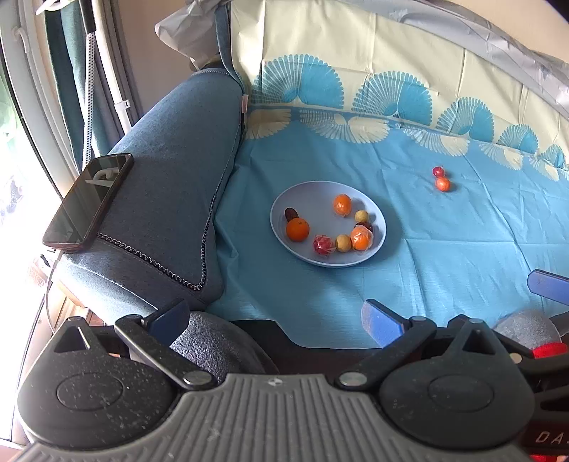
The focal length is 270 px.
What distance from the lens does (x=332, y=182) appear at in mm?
500

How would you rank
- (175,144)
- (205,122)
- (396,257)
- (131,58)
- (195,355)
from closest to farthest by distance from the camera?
1. (195,355)
2. (175,144)
3. (396,257)
4. (205,122)
5. (131,58)

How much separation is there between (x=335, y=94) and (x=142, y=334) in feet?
2.532

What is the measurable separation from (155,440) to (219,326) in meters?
0.247

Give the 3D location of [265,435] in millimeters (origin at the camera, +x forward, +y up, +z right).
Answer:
(42, -40, -2)

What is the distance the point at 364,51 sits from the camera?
583 millimetres

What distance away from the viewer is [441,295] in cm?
36.2

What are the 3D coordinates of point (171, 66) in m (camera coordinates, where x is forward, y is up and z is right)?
(0.792, 0.647, -0.400)

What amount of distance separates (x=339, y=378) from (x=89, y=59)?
2.688 ft

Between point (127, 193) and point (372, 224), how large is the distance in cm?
38.9

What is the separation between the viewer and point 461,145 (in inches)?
26.20

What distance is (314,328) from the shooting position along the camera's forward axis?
339mm

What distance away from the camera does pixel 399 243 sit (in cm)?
43.1

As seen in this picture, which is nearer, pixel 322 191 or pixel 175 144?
pixel 175 144

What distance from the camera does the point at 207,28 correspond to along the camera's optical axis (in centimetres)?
56.7

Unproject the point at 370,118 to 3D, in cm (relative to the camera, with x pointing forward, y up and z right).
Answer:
(70.8, 36.0, 27.8)

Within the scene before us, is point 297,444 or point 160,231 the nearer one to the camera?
point 297,444

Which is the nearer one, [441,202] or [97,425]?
[97,425]

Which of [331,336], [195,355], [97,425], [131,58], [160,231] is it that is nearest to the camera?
[97,425]

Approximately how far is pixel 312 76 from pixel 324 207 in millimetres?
427

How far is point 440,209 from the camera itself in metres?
0.493

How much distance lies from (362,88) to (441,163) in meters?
0.309

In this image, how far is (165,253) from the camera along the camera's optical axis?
0.913ft
